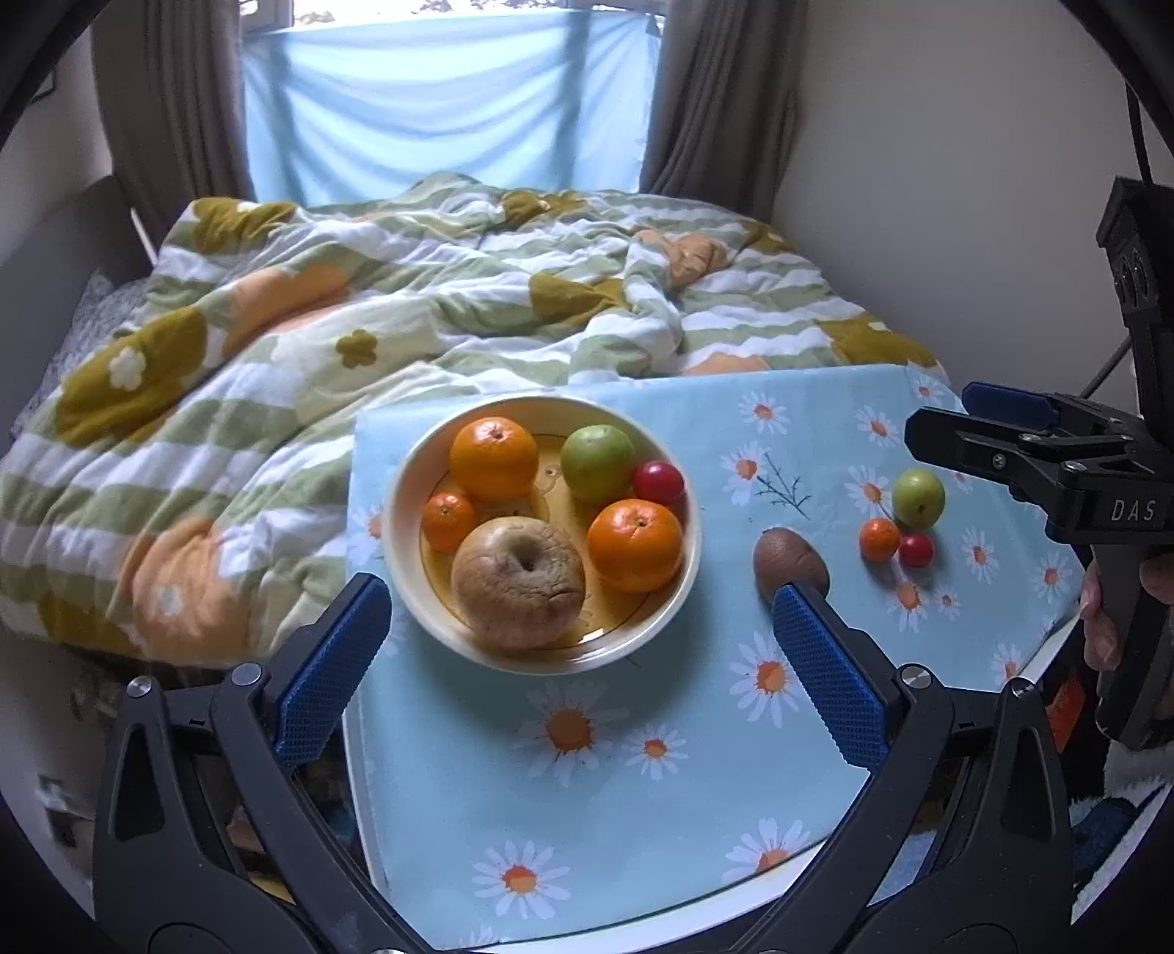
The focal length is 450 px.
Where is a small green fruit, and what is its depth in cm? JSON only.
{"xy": [917, 497], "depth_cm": 30.3}
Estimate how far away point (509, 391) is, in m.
0.585
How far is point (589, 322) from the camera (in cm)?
66.9
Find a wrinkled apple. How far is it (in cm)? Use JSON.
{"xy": [517, 583], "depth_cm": 20.5}
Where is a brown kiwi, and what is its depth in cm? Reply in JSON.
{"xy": [789, 561], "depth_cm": 26.5}
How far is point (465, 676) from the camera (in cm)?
23.3
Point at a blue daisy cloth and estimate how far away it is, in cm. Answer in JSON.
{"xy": [587, 771], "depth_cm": 20.4}
